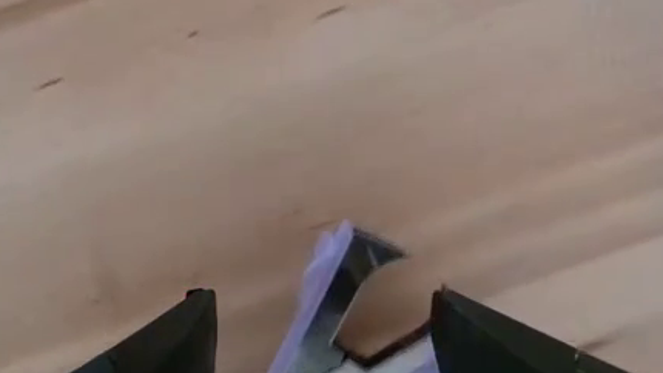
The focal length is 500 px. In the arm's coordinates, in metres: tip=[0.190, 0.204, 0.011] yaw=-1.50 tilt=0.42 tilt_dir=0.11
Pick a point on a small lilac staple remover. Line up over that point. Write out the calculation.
Small lilac staple remover: pixel (318, 352)
Going straight down, the gripper lands at: (324, 309)
Gap right in the picture ≈ -0.001 m
Gap up in the picture ≈ -0.011 m
Picture right, in the arm's axes = (cos(yaw), sin(yaw)) = (cos(-1.50), sin(-1.50)) = (0.071, -0.997)
Picture up, in the arm's axes = (-sin(yaw), cos(yaw)) = (0.997, 0.071)
Move = gap right × picture right + gap up × picture up = -0.001 × (0.071, -0.997) + (-0.011) × (0.997, 0.071) = (-0.011, 0.000) m
Target = tip + move = (0.190, 0.204) + (-0.011, 0.000) = (0.179, 0.204) m
Distance to move = √((-0.011)² + 0.000²) = 0.011 m
Lined up before the move (within 0.02 m)? 0.011 < 0.02, so yes
